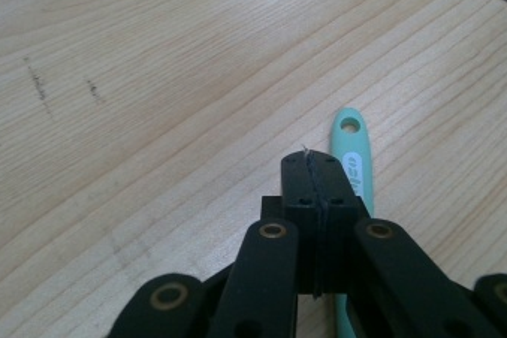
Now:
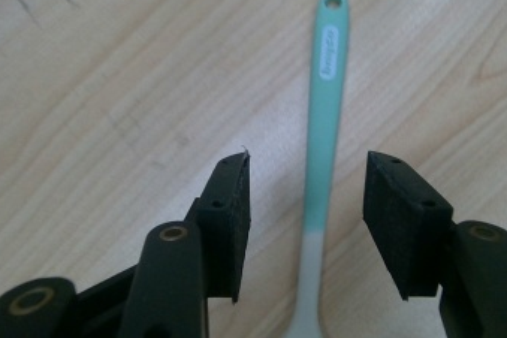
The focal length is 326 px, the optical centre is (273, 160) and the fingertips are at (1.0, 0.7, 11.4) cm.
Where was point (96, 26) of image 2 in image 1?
[119, 124]
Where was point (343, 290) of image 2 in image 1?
out of view
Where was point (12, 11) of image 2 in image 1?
[25, 98]
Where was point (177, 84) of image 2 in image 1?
[207, 203]
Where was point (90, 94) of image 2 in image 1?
[93, 205]
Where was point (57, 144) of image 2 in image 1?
[31, 267]
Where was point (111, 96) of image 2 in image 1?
[120, 210]
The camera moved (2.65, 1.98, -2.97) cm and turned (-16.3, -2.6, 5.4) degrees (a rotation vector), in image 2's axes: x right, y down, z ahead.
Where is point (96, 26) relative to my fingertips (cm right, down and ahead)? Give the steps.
In image 1: (119, 124)
Lens distortion: small
Without the rotation = (119, 124) rotated by (16.3, 2.6, -5.4) degrees = (120, 42)
Shift in x = 120 - 96 = 24 px
Pixels from centre = 120 - 273 = -153 px
Depth = (focal length * move right - pixels from centre * move ahead) / shift = (326 * 2.65 - (-153) * (-2.97)) / 24 = (863.9 - 454.41) / 24 = 409.49 / 24 = 17.1 cm
Right of the camera = (x - centre x) * depth / focal length = (96 - 273) * 17.1 / 326 = -9.3 cm
Down from the camera = (y - centre y) * depth / focal length = (26 - 160) * 17.1 / 326 = -7.0 cm
Offset = (right, down, depth) - fingertips = (-9.3, -7.0, 17.1) - (1.0, 0.7, 11.4) = (-10.3, -7.7, 5.7) cm
Between the fingers? no
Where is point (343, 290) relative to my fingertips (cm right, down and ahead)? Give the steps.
In image 1: out of view, so can't triangulate
Depth: about 13.8 cm
Right of the camera = (x - centre x) * depth / focal length = (343 - 273) * 13.8 / 326 = 3.0 cm
Down from the camera = (y - centre y) * depth / focal length = (290 - 160) * 13.8 / 326 = 5.5 cm
Offset = (right, down, depth) - fingertips = (3.0, 5.5, 13.8) - (1.0, 0.7, 11.4) = (2.0, 4.8, 2.4) cm
Between the fingers? no
